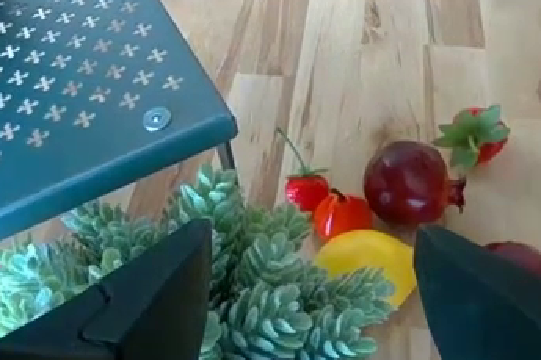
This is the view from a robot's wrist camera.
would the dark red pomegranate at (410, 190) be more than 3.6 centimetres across Yes
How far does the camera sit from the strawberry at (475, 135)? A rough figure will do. Roughly 31 centimetres from the viewpoint.
